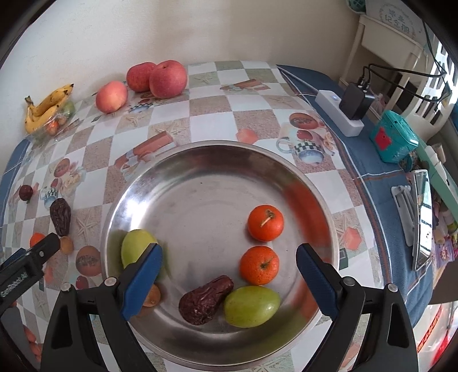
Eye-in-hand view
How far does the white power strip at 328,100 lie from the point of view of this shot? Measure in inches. 10.5 in, roughly.
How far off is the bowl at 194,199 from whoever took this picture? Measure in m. Depth: 0.196 m.
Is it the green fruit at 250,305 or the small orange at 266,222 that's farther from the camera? The small orange is further away.
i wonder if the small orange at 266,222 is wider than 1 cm yes
